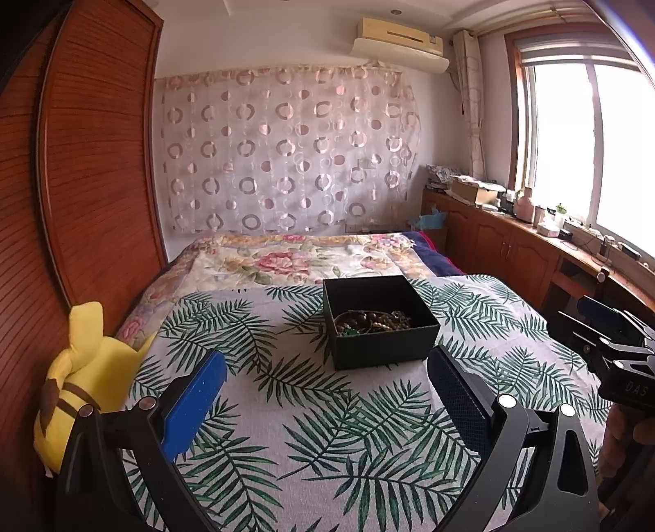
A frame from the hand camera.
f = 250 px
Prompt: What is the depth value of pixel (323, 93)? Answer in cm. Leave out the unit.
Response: 165.7

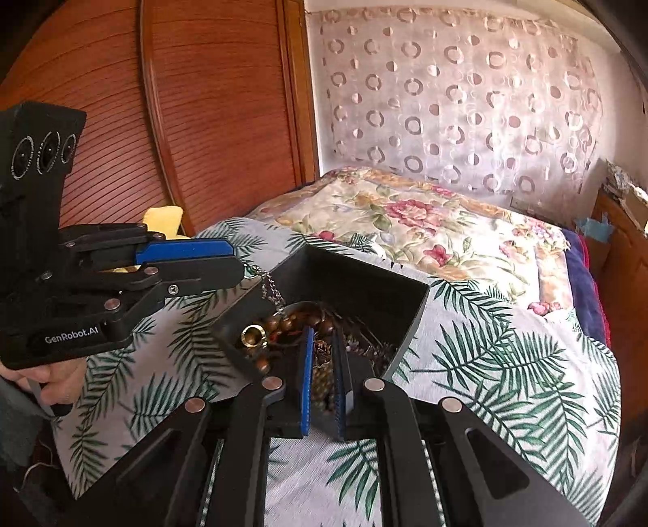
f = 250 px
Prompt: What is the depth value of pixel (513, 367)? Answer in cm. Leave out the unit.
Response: 16.8

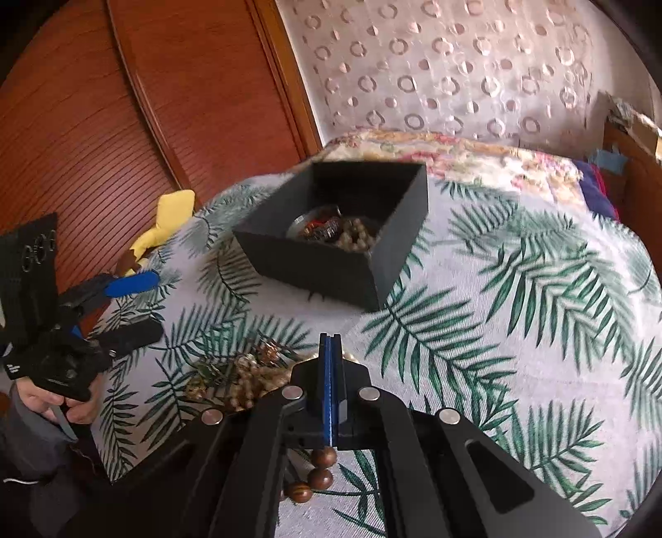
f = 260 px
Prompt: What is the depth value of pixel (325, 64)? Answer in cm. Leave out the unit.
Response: 155.3

